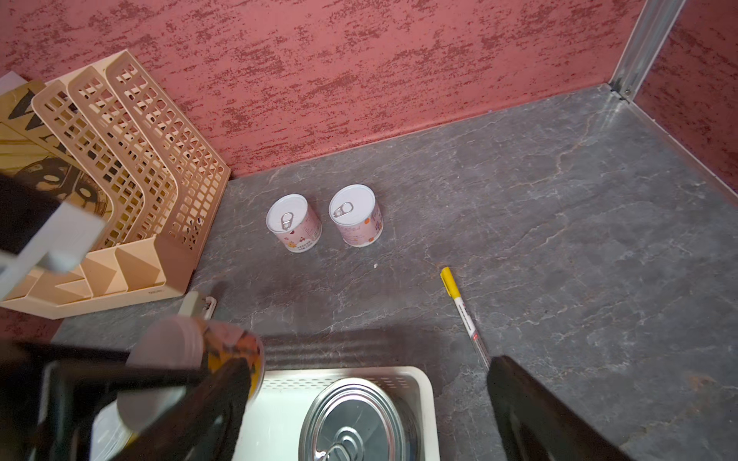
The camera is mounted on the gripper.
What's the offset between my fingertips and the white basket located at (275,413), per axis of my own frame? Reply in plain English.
The fingertips will meet the white basket located at (275,413) after a gripper-frame move of 4.5 inches to the left, 10.0 inches down and 5.1 inches forward.
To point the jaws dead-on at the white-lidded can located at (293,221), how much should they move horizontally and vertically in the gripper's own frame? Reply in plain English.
The alignment correction needed for the white-lidded can located at (293,221) in gripper coordinates is 4.7 inches to the left and 3.7 inches down.
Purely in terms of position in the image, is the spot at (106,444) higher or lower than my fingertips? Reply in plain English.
In the image, the spot at (106,444) appears lower than the fingertips.
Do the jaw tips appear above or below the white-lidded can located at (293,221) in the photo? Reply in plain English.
The jaw tips appear below the white-lidded can located at (293,221) in the photo.
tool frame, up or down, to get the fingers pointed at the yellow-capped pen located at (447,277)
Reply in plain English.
For pointing at the yellow-capped pen located at (447,277), the required vertical shift in the gripper frame is down.
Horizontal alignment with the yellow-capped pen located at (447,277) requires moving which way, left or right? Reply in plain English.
To center on the yellow-capped pen located at (447,277), the arm must translate right.
